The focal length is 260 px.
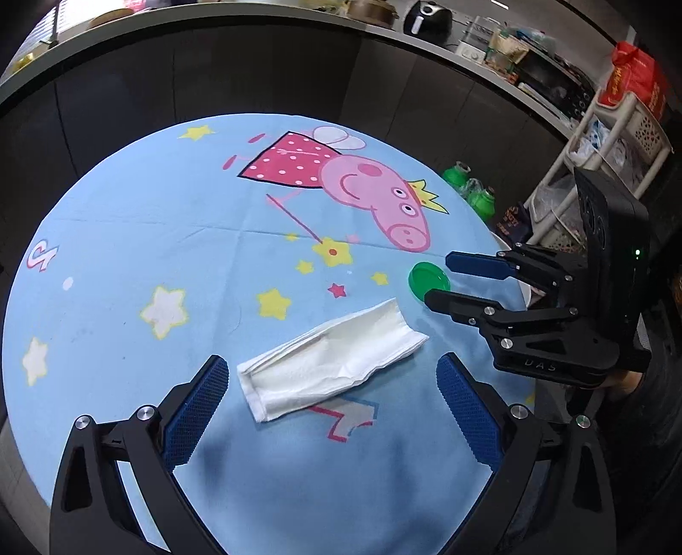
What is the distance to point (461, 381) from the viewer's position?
0.09 metres

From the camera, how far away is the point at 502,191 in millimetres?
1124

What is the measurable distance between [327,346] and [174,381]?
9.7 cm

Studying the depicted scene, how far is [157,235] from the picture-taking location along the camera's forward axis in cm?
17.6

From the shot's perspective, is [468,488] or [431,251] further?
[431,251]

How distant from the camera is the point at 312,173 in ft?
0.86

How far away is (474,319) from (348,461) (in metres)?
0.11

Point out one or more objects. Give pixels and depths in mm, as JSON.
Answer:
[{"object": "blue cartoon cloth", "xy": [140, 239], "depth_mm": 170}, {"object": "folded white napkin", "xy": [330, 357], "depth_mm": 152}]

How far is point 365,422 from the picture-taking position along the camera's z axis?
0.457 ft

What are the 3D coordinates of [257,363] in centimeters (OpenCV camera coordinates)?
(-4.7, 4.8, 13.8)

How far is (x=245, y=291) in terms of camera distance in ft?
0.56

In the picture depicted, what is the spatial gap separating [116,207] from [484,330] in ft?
1.07

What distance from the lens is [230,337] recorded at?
150mm

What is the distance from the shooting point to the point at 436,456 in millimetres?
132

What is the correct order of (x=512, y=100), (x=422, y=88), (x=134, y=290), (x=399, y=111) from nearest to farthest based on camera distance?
1. (x=134, y=290)
2. (x=512, y=100)
3. (x=422, y=88)
4. (x=399, y=111)

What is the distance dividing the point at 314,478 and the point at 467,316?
13.2 centimetres

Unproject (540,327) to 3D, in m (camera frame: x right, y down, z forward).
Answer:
(0.120, 0.029, 0.123)

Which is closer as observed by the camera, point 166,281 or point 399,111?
point 166,281
